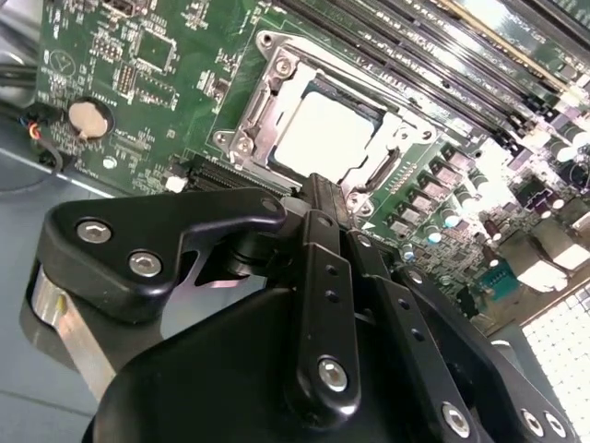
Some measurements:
Question: Point [164, 342] is how far from the camera?
Answer: Roughly 6.4 cm.

Question: Point [297, 281] is how far from the camera?
Answer: Roughly 9.0 cm.

Question: Point [134, 405] is how far from the camera?
Answer: Roughly 5.1 cm.

Question: Point [314, 191] is how far from the camera?
Answer: Roughly 14.4 cm.

